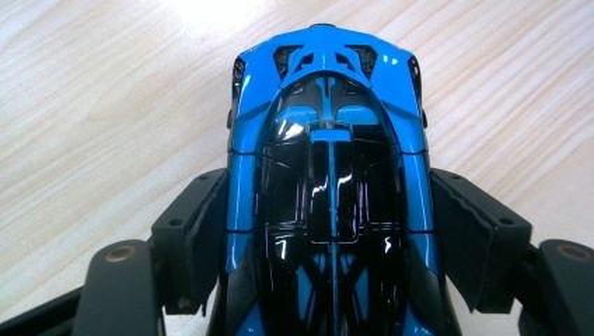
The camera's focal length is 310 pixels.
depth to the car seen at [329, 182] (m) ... 0.08
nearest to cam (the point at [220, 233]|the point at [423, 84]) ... point at [220, 233]
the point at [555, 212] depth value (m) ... 0.13
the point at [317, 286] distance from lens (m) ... 0.08
